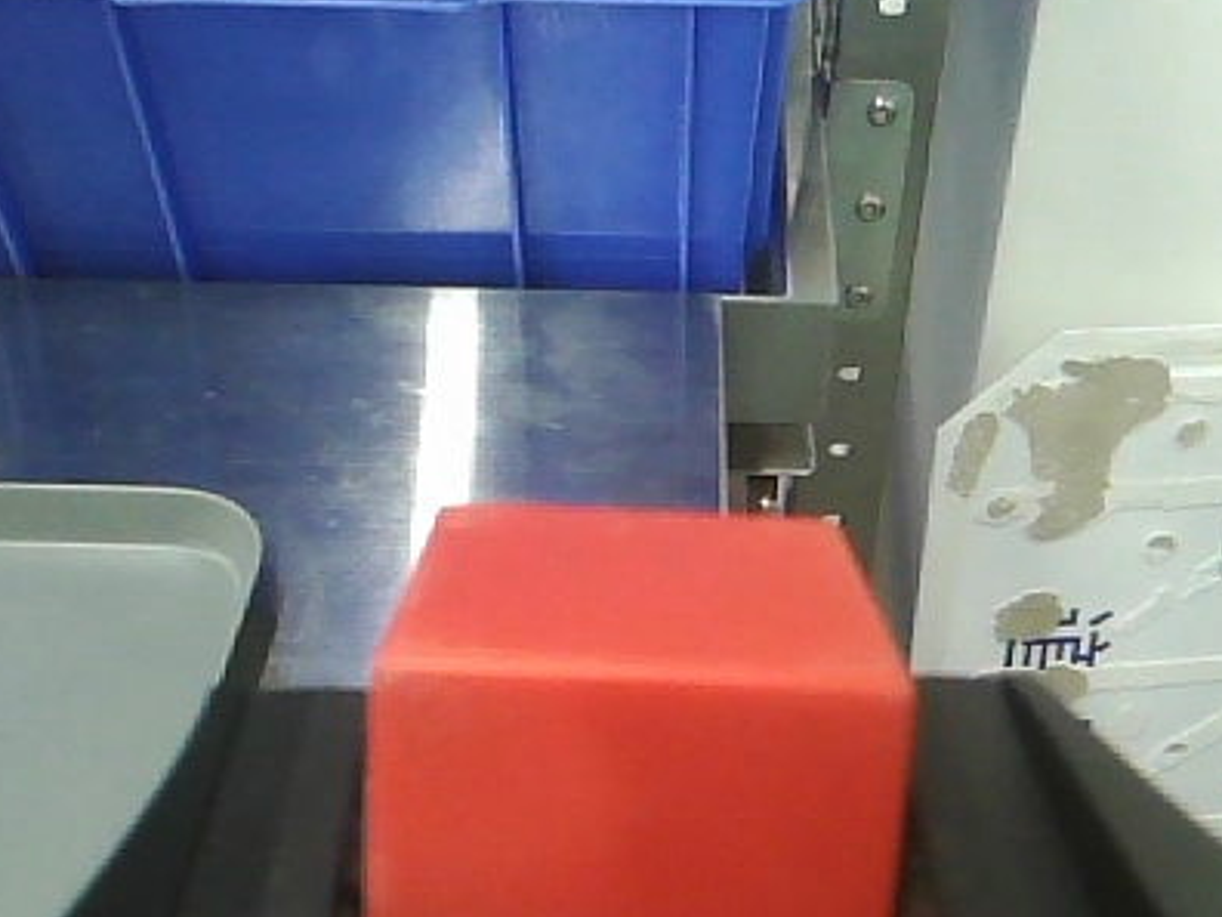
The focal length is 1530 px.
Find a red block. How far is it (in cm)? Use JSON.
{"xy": [643, 714], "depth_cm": 8.3}
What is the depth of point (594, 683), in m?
0.083
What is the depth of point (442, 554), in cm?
10.0
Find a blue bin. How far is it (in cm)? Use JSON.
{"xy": [486, 60], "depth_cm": 54.0}
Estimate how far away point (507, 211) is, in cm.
59.0
